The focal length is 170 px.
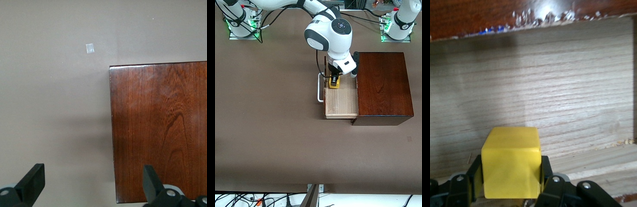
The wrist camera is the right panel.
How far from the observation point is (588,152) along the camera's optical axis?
225 millimetres

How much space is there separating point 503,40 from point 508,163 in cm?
13.0

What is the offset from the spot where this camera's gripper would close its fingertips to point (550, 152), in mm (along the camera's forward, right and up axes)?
(56, 42, -3)

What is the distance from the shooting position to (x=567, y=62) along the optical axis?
20.2 cm

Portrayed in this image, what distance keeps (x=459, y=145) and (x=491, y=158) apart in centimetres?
8.3

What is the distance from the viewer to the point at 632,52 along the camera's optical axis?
0.213m

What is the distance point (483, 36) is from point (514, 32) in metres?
0.035

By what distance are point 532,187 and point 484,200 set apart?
0.224 feet

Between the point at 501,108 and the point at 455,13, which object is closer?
the point at 455,13

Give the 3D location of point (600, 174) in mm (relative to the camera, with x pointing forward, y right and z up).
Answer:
(191, 75, -80)

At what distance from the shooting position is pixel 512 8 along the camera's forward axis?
0.106 metres

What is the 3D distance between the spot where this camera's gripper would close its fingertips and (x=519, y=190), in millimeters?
26

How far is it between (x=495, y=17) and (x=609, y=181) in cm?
19.0

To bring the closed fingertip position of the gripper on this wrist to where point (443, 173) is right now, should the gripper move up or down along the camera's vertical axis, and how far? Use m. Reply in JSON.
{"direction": "down", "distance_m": 0.028}

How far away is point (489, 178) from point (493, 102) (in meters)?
0.087

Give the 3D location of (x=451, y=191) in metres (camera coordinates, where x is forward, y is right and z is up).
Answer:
(0.099, -0.051, -0.054)

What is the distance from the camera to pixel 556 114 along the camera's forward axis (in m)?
0.211

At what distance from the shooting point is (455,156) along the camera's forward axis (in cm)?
19.9

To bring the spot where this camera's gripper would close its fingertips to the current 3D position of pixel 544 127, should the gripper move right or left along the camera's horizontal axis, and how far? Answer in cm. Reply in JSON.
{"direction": "right", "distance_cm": 3.3}

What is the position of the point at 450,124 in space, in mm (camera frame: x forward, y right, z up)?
(192, -98, -24)

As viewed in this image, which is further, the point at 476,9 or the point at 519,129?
the point at 519,129

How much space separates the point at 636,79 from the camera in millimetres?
221

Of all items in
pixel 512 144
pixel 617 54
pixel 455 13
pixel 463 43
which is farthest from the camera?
pixel 617 54

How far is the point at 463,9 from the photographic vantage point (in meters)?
0.102

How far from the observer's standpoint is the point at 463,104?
190 mm

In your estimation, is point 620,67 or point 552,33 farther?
point 620,67

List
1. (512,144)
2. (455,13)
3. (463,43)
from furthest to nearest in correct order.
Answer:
1. (463,43)
2. (512,144)
3. (455,13)
